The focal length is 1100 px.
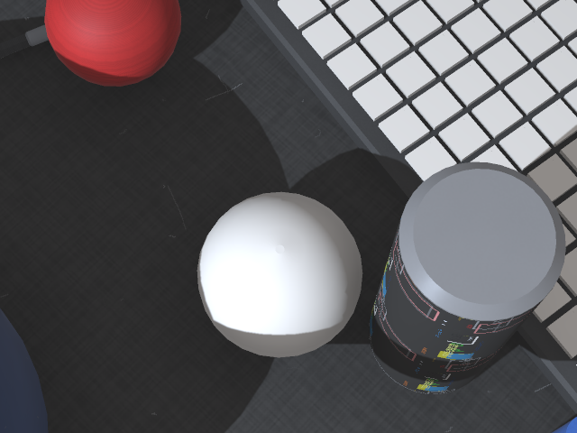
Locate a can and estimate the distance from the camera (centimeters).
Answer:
[463,274], 34.0 centimeters

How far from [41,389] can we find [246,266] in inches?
4.48

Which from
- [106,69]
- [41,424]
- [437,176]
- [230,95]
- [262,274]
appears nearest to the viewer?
[437,176]

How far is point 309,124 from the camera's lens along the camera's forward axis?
503 mm

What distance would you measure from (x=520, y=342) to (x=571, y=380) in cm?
2.7

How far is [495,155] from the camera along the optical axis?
18.89 inches

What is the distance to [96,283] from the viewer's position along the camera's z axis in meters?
0.477

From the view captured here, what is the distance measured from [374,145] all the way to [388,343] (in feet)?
0.331

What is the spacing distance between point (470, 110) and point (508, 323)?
0.538 feet

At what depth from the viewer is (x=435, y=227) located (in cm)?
34.5

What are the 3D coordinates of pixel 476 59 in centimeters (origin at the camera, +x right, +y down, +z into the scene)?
(8.6, -7.1, 49.9)

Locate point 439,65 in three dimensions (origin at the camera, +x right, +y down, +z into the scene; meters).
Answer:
(0.068, -0.068, 0.494)

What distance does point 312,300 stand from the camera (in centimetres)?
41.4

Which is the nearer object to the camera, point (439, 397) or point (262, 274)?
point (262, 274)

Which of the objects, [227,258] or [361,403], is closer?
[227,258]

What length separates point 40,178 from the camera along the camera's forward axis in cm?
49.3

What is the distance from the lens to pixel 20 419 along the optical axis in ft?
1.305

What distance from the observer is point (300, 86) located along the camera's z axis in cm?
50.9
